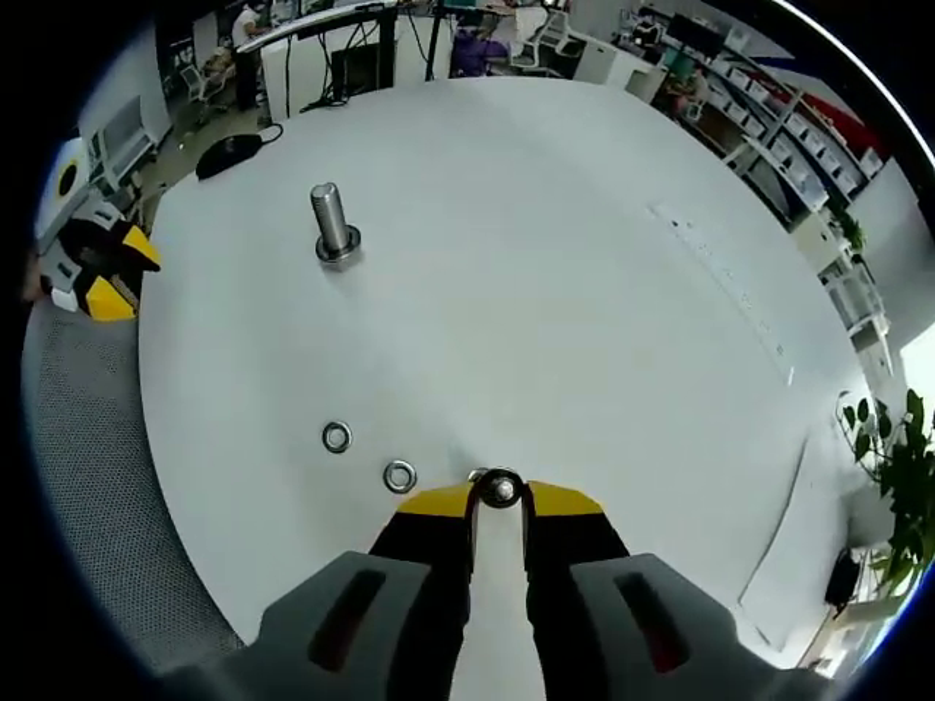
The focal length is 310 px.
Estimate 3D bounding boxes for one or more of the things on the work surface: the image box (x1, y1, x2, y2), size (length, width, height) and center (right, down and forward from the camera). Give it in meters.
- silver metal bolt: [310, 183, 361, 264], [0.035, 0.025, 0.068], [-0.095, -0.083, 0.191] m

